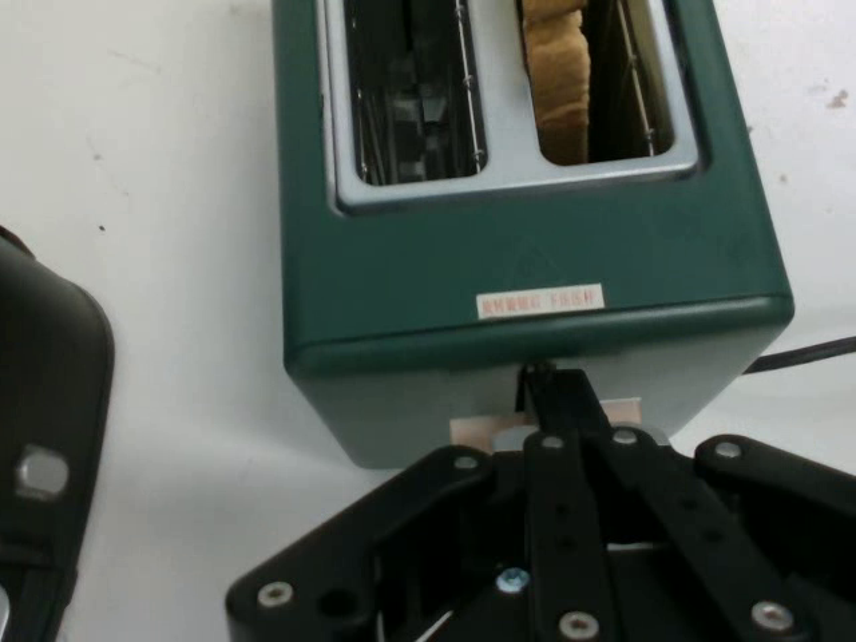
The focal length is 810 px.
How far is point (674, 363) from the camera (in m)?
0.21
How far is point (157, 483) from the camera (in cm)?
34.1
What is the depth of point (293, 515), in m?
0.33
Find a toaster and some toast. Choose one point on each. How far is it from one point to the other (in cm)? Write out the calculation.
Toaster: at (535, 241), depth ~ 19.6 cm
Toast: at (555, 80), depth ~ 20.7 cm
Gap in the image plane ~ 4.3 cm
Depth gap = 20.7 - 19.6 = 1.1 cm
Total distance = sqrt(gap in the image plane**2 + depth gap**2) = sqrt(4.3**2 + 1.1**2) = 4.4 cm
